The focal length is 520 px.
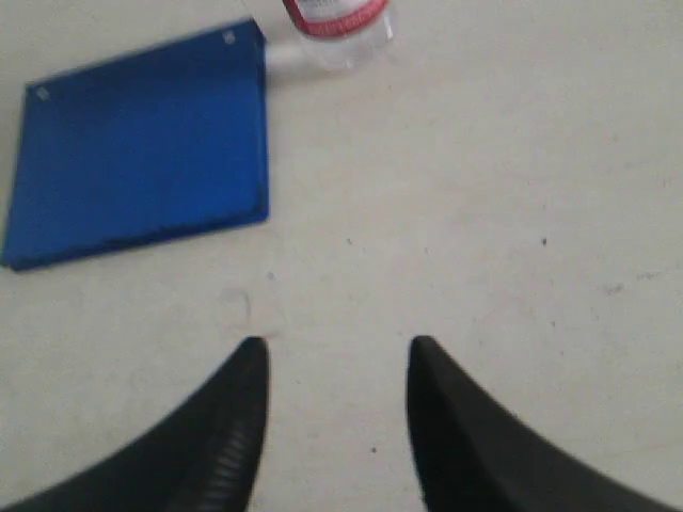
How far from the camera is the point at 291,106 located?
0.367 meters

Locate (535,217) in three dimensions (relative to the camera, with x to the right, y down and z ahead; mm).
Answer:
(103, -9, 279)

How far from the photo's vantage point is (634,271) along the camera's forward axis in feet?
0.829

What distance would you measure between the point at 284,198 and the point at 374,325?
104mm

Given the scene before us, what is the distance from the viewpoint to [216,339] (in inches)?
12.07

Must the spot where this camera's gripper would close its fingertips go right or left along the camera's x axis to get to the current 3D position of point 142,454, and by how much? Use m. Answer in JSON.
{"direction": "left", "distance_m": 0.026}

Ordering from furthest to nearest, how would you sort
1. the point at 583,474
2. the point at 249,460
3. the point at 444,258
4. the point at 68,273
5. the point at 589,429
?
the point at 68,273, the point at 444,258, the point at 589,429, the point at 249,460, the point at 583,474

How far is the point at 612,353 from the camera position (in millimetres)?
241

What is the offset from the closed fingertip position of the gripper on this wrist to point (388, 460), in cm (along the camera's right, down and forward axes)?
(2.4, 7.6, 13.1)

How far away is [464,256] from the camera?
0.923ft

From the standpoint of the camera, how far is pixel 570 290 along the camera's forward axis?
258mm

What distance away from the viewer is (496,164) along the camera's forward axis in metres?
0.299

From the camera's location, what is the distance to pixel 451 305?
272 mm

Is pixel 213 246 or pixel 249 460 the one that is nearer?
pixel 249 460

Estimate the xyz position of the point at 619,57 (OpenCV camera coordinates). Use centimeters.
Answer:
(16.1, -10.2, 30.6)

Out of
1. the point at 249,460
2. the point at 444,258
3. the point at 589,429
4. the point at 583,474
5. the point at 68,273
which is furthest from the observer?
the point at 68,273

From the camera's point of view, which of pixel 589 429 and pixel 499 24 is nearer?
pixel 589 429

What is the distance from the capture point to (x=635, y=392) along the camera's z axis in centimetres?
23.2

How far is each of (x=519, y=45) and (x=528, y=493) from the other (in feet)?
1.049

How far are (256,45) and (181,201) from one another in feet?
0.411

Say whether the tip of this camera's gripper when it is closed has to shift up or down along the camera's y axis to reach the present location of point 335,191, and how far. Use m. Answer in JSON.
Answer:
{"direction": "up", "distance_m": 0.058}

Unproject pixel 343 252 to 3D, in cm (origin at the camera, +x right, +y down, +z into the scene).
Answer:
(0.2, 1.1, 30.5)

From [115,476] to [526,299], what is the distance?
230mm

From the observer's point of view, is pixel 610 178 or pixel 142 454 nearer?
pixel 142 454

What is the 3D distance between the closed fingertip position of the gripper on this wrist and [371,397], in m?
0.155

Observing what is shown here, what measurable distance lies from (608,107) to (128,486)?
1.003 feet

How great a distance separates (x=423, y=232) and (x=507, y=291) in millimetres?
56
